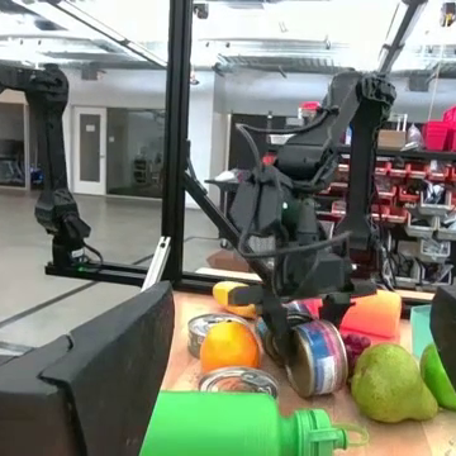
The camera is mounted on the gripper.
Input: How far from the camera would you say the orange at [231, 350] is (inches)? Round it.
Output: 18 inches.
